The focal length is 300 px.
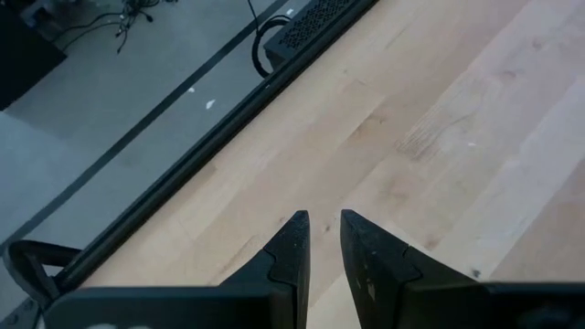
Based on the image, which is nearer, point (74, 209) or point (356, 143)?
point (356, 143)

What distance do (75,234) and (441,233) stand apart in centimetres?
171.5

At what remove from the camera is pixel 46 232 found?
1.498m

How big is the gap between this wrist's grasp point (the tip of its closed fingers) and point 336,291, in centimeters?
19.9

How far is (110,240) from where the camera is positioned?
34.5 centimetres

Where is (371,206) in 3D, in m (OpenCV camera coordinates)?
(0.079, 0.040, 0.305)

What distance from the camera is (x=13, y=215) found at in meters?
1.597

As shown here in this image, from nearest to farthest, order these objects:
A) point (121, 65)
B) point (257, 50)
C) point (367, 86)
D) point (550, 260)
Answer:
1. point (550, 260)
2. point (367, 86)
3. point (257, 50)
4. point (121, 65)

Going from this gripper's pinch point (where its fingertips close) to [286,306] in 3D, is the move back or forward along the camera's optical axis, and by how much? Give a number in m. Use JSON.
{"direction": "back", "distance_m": 0.063}

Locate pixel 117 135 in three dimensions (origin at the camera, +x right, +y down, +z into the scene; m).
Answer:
(-1.011, -0.182, 1.674)

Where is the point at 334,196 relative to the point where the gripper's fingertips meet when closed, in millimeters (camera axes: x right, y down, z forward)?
(32, 12, 209)

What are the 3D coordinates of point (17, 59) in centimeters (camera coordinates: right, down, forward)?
(-182.0, -70.8, 192.7)

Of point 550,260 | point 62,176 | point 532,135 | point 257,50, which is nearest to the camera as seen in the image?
point 550,260

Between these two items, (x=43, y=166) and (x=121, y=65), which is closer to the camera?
(x=43, y=166)

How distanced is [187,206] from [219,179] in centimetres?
4.9

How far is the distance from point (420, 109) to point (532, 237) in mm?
165

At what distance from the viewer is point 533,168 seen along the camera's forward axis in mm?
285

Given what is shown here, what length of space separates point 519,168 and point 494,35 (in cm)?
18.4

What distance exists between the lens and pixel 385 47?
0.387m

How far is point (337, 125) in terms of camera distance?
35.4cm

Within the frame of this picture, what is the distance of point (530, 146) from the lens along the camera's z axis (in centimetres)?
29.4

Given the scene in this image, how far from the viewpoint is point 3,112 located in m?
2.011

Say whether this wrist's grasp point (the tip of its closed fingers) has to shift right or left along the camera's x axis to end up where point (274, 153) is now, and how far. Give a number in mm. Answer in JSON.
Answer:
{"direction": "left", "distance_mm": 35}

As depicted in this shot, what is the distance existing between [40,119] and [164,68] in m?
0.893

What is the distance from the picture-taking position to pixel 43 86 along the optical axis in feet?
6.694

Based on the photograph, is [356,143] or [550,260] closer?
[550,260]

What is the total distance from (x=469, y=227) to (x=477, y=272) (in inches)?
1.61
